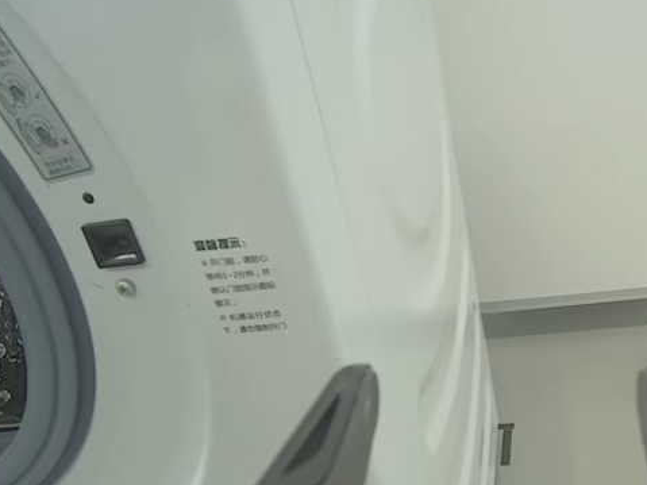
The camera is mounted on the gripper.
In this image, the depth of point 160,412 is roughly 32.8 cm.
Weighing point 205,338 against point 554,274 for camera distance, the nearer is point 205,338.
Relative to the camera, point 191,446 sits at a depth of 32.1 cm.
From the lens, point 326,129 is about 30.3 cm away.
